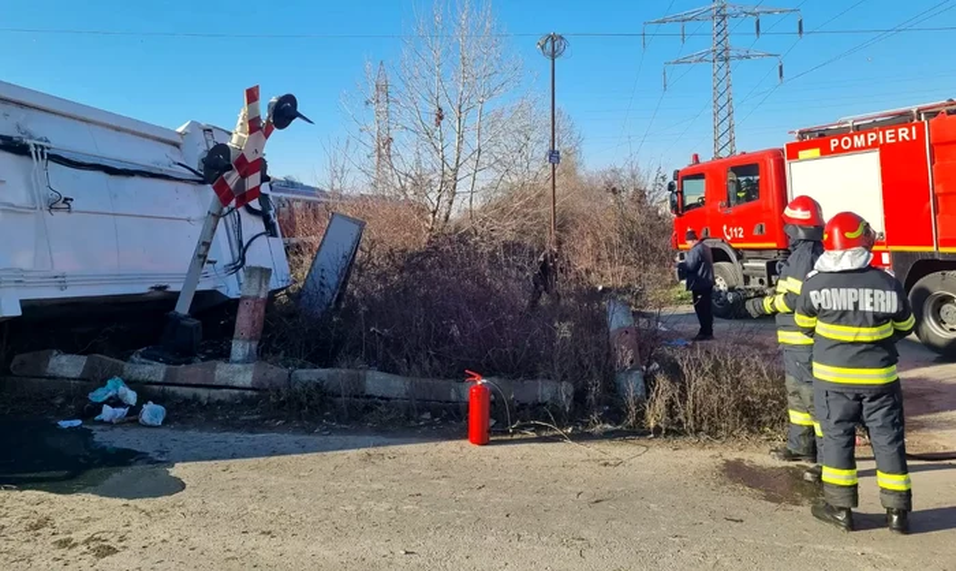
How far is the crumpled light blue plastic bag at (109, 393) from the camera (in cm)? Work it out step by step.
Opposite edges: (87, 395), (137, 400)
True size ≈ 41.0 cm
Size in the image = sqrt((137 - 87)^2 + (400 - 395)^2) = 50 px
Focal length ≈ 660 px
Depth = focal length * true size / size in the image = 660 * 41.0 / 50 = 541.2 cm
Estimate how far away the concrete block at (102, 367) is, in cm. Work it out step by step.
Opposite edges: (83, 367), (123, 372)
True size ≈ 34.9 cm
Size in the image = sqrt((123 - 83)^2 + (372 - 367)^2) = 40 px
Depth = focal length * true size / size in the image = 660 * 34.9 / 40 = 575.9 cm
